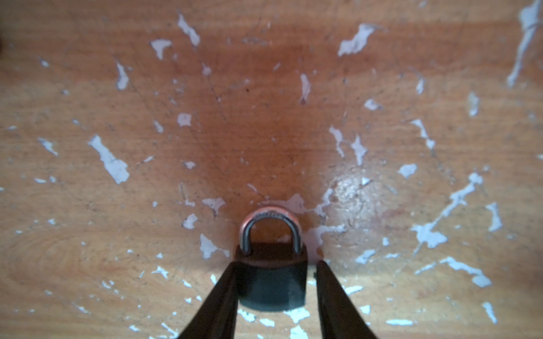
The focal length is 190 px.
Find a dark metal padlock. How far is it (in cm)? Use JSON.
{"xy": [272, 278], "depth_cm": 8.2}
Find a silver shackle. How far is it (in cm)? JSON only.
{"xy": [276, 212], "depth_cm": 8.3}
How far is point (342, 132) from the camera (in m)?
0.072
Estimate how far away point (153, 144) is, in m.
0.076
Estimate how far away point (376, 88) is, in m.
0.066
